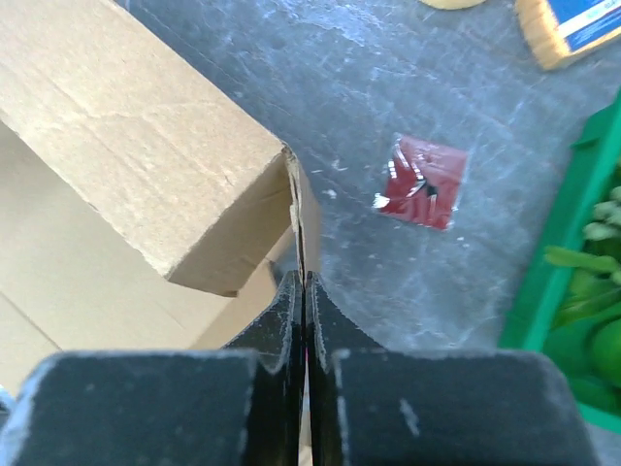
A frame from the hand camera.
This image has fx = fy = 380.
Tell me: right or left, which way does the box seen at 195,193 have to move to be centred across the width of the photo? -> right
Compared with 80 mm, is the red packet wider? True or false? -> false
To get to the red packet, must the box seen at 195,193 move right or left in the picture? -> right
